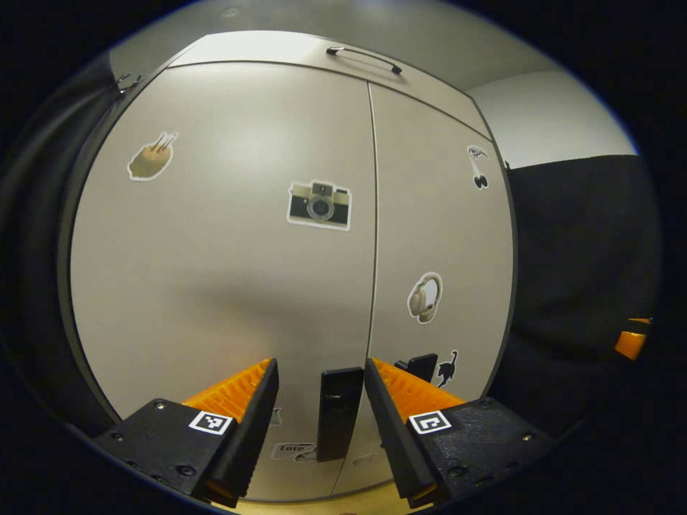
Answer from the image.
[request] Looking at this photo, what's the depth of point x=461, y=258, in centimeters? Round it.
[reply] Looks like 22 cm.
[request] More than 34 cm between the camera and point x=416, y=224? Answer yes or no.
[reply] No.
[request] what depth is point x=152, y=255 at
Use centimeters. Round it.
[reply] Close to 11 cm.
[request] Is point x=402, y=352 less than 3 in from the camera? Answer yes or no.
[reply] No.
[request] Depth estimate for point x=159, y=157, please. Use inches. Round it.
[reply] Close to 5 in.
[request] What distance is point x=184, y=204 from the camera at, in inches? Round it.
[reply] Roughly 5 in.
